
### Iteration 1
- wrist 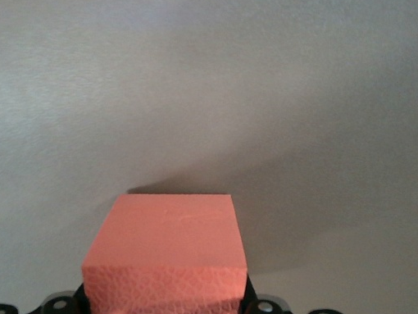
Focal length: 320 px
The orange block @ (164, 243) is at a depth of one hundred twenty-three millimetres.

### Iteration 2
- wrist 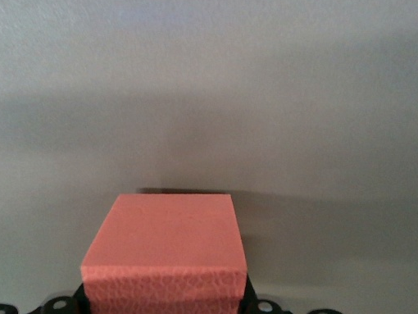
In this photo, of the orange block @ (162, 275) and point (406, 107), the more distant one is point (406, 107).
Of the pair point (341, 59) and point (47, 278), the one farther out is point (47, 278).

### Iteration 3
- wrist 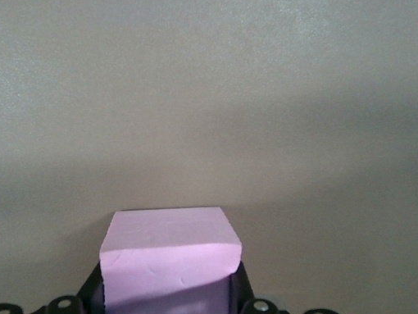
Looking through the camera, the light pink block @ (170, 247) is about one hundred thirty-three millimetres away.
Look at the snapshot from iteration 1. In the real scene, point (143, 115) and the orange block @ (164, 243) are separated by sixty-eight millimetres, point to point.
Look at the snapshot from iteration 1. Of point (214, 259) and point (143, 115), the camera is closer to point (214, 259).
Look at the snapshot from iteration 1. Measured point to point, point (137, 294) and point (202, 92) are ninety-five millimetres apart.
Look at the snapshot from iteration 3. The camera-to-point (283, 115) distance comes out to one hundred eighty-nine millimetres.
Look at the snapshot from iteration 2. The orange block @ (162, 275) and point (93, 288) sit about twenty-five millimetres from each other.
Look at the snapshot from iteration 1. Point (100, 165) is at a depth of one hundred sixty-seven millimetres.
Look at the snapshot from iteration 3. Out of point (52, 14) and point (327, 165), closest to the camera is point (52, 14).
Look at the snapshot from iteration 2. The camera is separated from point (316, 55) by one hundred forty-seven millimetres.
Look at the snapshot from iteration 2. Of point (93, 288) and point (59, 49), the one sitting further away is point (59, 49).
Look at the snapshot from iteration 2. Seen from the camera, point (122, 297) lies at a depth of one hundred ten millimetres.
